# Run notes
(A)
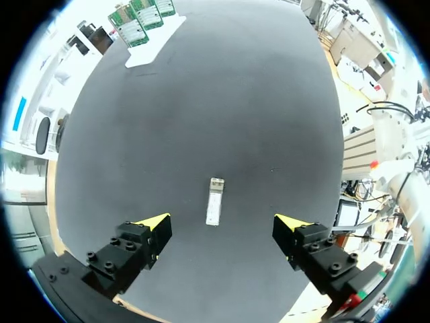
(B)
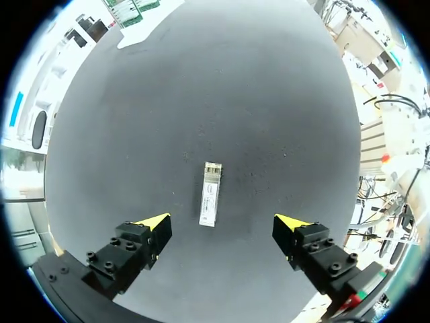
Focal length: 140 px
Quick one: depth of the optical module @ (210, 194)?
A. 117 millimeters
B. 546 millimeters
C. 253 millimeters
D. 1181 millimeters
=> A
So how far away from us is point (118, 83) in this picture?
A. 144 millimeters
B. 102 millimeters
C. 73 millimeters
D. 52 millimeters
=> A
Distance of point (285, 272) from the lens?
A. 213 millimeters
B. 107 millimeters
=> B
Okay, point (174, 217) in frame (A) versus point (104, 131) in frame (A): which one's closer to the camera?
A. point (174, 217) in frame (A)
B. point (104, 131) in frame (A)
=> A
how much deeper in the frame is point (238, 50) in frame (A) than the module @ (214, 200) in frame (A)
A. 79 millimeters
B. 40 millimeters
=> B
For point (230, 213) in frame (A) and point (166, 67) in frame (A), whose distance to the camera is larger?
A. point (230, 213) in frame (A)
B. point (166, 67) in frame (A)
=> B
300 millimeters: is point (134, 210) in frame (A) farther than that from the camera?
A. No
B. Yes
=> A
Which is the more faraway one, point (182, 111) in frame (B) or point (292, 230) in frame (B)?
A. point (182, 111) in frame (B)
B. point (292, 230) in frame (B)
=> A
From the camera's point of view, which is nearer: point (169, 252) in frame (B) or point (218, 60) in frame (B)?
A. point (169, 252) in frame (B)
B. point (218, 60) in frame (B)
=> A
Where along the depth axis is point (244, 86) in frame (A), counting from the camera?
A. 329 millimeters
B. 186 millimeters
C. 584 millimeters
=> B
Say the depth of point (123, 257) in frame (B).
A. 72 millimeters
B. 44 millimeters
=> B
